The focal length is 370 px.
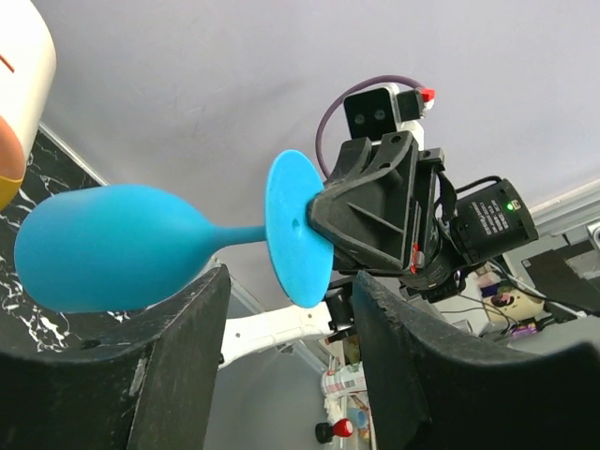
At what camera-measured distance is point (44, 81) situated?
0.373m

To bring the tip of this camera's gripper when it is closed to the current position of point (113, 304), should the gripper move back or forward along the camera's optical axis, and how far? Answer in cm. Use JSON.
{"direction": "forward", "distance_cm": 4.7}

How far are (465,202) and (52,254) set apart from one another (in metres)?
0.293

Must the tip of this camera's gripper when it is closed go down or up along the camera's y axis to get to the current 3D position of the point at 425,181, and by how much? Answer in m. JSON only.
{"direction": "up", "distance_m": 0.052}

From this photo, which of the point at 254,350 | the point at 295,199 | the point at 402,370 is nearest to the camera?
the point at 402,370

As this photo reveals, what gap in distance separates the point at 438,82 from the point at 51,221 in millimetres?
488

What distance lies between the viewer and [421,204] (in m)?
0.259

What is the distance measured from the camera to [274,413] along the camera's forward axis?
712 mm

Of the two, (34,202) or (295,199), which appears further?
(34,202)

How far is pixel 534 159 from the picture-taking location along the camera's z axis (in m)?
0.551

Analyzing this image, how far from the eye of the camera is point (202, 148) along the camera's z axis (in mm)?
615

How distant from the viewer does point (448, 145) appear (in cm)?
55.6

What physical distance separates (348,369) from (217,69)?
26.79 inches

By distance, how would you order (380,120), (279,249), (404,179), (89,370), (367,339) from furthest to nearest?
(380,120) → (404,179) → (279,249) → (367,339) → (89,370)

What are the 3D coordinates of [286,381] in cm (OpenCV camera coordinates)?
(-1.5, 33.0, 78.7)

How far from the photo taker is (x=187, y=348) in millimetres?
92

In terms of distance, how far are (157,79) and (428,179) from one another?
46.4 centimetres

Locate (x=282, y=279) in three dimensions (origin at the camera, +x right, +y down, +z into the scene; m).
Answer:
(-0.004, 0.021, 0.149)

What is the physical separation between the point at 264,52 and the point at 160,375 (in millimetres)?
511

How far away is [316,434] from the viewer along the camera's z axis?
2.566 feet

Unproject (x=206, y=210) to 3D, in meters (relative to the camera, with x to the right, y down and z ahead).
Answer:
(-0.164, -0.032, 0.696)

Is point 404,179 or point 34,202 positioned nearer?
point 404,179

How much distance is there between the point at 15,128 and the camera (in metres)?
0.304

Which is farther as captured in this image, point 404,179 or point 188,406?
point 404,179

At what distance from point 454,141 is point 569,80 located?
0.154 meters

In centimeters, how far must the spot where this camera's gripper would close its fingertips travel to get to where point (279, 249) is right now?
1.0

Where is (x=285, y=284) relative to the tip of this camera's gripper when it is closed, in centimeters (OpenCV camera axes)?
(-0.1, 0.5, 0.2)
